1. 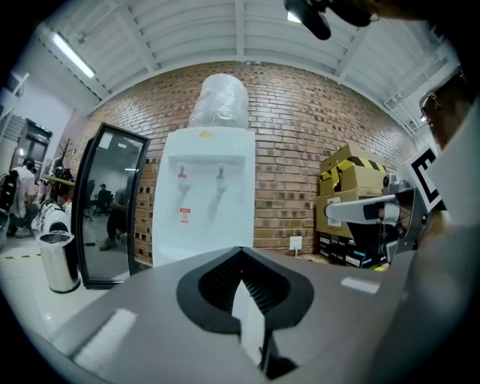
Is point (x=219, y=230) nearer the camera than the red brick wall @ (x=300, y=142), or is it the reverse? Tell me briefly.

Going with point (x=219, y=230).

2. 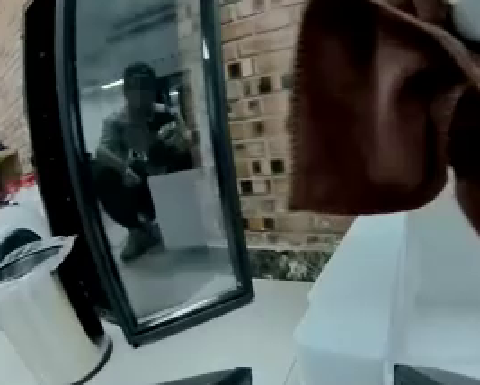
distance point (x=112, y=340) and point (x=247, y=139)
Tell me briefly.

Best guess: 28.6 inches.

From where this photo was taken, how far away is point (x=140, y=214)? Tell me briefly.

27.1 inches from the camera.

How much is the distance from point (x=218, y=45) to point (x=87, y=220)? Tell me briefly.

Straight line: 19.9 inches.

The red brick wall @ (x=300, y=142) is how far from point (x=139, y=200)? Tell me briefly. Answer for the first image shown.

Estimated: 53.0 inches.

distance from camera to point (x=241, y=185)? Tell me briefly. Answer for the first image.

Looks like 13.2 inches.

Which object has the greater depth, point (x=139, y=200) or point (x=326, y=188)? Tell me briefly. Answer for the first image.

That's point (x=139, y=200).

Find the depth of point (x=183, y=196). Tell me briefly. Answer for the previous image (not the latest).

It's about 12.9 inches away.

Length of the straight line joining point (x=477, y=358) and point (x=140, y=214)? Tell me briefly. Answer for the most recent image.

31.2 inches

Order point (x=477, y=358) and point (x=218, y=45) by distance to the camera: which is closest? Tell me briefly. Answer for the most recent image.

That's point (x=477, y=358).

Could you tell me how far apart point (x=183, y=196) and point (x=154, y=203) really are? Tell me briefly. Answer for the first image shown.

Roughly 3.6 inches in a straight line.

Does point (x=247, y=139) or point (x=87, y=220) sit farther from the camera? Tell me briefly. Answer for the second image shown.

Point (x=247, y=139) is further away.

